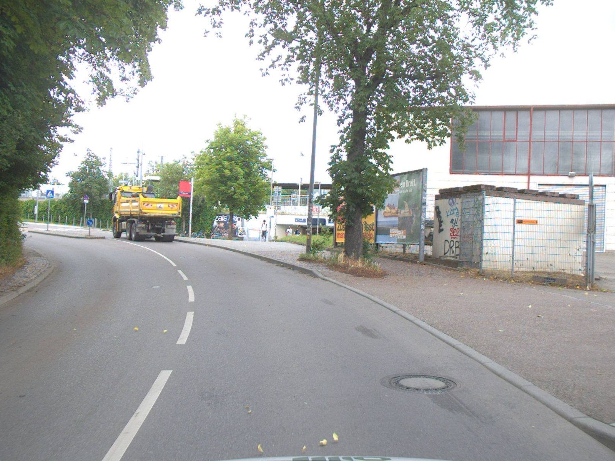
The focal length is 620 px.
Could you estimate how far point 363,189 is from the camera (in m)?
18.6

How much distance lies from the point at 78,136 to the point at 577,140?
30627mm

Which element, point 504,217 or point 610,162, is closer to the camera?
point 504,217

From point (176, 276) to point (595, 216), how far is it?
3038 centimetres

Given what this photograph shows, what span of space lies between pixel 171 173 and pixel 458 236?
53134mm

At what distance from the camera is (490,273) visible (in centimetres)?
1854

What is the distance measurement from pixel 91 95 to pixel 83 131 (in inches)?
235

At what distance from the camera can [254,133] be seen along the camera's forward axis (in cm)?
5648

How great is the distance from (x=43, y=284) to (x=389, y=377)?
40.4ft

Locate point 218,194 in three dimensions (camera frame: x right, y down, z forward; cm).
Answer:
(-771, -297, 5375)

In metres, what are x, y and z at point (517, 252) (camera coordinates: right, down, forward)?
(7.01, 0.71, 20.76)

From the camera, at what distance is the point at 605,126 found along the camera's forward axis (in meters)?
38.6

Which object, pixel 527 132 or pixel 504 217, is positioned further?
pixel 527 132

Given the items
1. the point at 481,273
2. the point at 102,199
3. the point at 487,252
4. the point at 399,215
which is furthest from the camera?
the point at 102,199

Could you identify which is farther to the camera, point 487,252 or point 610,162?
point 610,162

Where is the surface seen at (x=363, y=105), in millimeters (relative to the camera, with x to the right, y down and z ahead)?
(1748, -3753, 19435)

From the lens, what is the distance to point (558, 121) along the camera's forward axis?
130ft

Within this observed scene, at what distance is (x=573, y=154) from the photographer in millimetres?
39095

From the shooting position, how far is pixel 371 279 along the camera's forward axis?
54.3 feet

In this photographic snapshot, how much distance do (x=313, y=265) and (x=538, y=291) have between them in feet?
24.6

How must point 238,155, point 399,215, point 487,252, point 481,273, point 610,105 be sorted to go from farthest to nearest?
point 238,155
point 610,105
point 399,215
point 487,252
point 481,273

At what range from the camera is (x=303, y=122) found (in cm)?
2111

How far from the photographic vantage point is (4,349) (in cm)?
789
